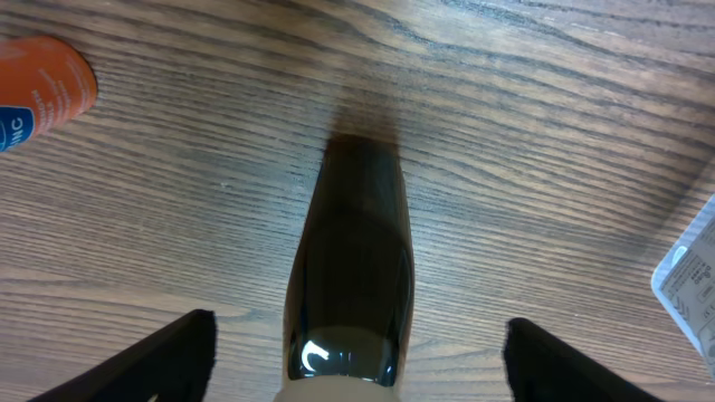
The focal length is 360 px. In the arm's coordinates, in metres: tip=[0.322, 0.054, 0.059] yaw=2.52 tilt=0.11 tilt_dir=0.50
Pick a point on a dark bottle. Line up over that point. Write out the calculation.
Dark bottle: at (351, 286)
Spot straight below the gripper: (364, 197)
Gap right in the image ≈ -0.001 m
Gap up in the image ≈ 0.018 m (measured in the arm's xy plane; from this camera angle, the point appears below the landing spot)
Image right, in the arm's axes = (cos(yaw), sin(yaw)) = (cos(2.52), sin(2.52)) = (-0.813, 0.582)
Image up, in the arm's axes = (-sin(yaw), cos(yaw)) = (-0.582, -0.813)
Move = gap right × image right + gap up × image up = -0.001 × (-0.813, 0.582) + 0.018 × (-0.582, -0.813) = (-0.010, -0.015) m
Goal = tip + move = (0.322, 0.054) + (-0.010, -0.015) = (0.312, 0.039) m
Length of the move = √((-0.010)² + (-0.015)²) = 0.018 m
Lined up to begin with (within 0.02 m)? 0.018 < 0.02, so yes
